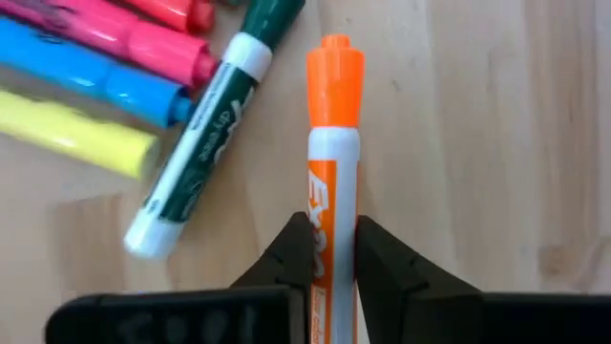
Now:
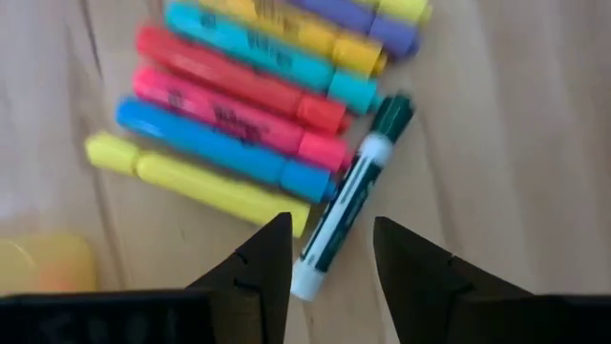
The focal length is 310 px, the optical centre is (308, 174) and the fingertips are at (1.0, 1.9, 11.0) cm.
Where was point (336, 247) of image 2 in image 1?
[189, 190]
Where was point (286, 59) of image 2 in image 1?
out of view
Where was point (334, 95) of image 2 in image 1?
out of view
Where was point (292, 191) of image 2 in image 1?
[127, 109]
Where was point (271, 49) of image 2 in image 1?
out of view
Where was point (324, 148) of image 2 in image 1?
[166, 47]
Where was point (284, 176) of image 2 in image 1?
[112, 87]
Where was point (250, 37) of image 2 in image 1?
out of view
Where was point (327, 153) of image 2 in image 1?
[172, 54]
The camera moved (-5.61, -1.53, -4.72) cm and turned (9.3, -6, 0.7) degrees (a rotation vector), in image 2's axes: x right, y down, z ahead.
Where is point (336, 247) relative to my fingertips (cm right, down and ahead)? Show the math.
In image 1: (189, 190)
Lens distortion: small
Without the rotation = (189, 190) rotated by (-9.3, 6, -0.7) degrees = (223, 241)
Disparity in x = 223 - 336 = -113 px
Pixels from centre = 223 - 308 = -85 px
Depth = (focal length * move right - pixels from centre * move ahead) / disparity = (310 * (-5.61) - (-85) * (-4.72)) / (-113) = (-1739.1 - 401.2) / (-113) = -2140.3 / (-113) = 18.9 cm
Right of the camera = (x - centre x) * depth / focal length = (336 - 308) * 18.9 / 310 = 1.7 cm
Down from the camera = (y - centre y) * depth / focal length = (247 - 174) * 18.9 / 310 = 4.5 cm
From the fingertips = (right, down, depth) - fingertips = (1.7, 4.5, 18.9) - (1.0, 1.9, 11.0) = (0.7, 2.6, 7.9) cm
If I closed now, would that point be between the fingertips? no
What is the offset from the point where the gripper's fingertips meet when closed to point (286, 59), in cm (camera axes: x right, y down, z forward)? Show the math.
In image 1: out of view, so can't triangulate
Depth: about 18.9 cm
Right of the camera = (x - centre x) * depth / focal length = (286 - 308) * 18.9 / 310 = -1.3 cm
Down from the camera = (y - centre y) * depth / focal length = (59 - 174) * 18.9 / 310 = -7.0 cm
From the fingertips = (right, down, depth) - fingertips = (-1.3, -7.0, 18.9) - (1.0, 1.9, 11.0) = (-2.3, -8.9, 7.9) cm
If I closed now, would that point be between the fingertips? no
